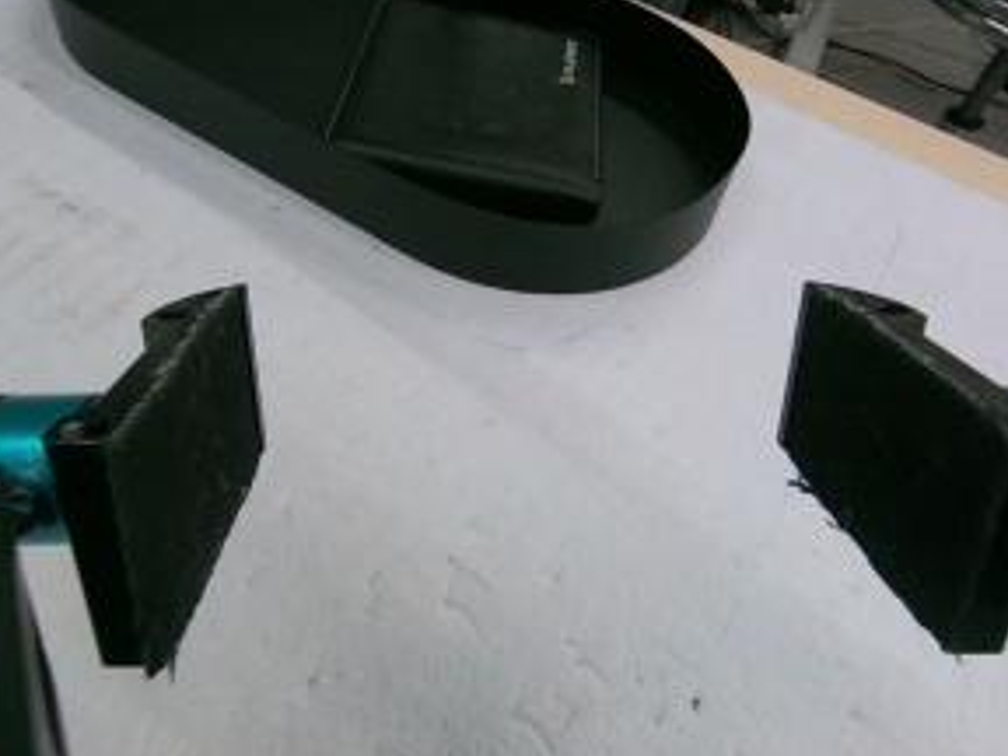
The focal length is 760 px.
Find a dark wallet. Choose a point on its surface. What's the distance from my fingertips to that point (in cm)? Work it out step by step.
Where the fingertips would meet: pixel (521, 418), depth ≈ 11.2 cm
Dark wallet: pixel (470, 103), depth ≈ 28.1 cm
Ahead = object depth − fingertip depth = 28.1 − 11.2 = 16.9 cm
Right of the fingertips ≈ -0.5 cm
Down from the fingertips ≈ -10.7 cm
Total distance = √(ahead² + right² + down²) = √(16.9² + (-0.5)² + (-10.7)²) = 20.0 cm
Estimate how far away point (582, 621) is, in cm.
18.3
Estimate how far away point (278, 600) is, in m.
0.178
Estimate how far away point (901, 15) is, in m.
1.823
